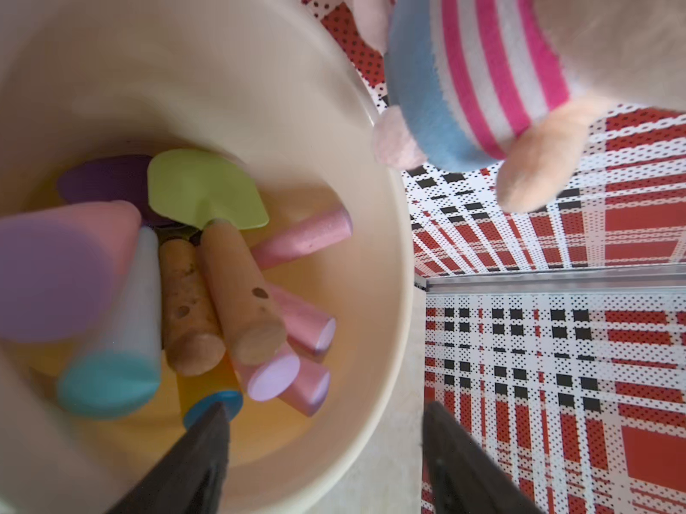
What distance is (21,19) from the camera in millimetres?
63

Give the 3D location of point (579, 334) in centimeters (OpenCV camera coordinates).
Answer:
(42.8, 13.3, 56.3)

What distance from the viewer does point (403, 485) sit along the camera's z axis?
52.1cm

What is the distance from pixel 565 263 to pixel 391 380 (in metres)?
0.530

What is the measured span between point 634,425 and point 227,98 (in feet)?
2.304

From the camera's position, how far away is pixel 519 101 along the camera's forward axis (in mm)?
102

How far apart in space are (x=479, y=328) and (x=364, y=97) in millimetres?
615

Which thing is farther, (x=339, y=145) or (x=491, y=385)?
(x=491, y=385)

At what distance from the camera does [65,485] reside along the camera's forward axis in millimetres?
62

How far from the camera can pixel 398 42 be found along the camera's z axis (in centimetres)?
12.5

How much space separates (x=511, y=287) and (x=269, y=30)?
0.638 meters

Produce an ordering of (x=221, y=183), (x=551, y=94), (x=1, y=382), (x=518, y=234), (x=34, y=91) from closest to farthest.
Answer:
(x=1, y=382) → (x=34, y=91) → (x=551, y=94) → (x=221, y=183) → (x=518, y=234)

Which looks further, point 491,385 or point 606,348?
point 491,385

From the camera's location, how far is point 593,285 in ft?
1.793

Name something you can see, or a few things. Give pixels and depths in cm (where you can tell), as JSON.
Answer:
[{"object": "bucket", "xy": [174, 88], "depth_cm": 13.5}, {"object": "wooden handle", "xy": [236, 293]}]

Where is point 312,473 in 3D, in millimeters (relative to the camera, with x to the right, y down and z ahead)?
(-14, 88, 125)

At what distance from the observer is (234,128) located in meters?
0.173

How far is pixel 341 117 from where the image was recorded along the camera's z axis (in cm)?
17.8
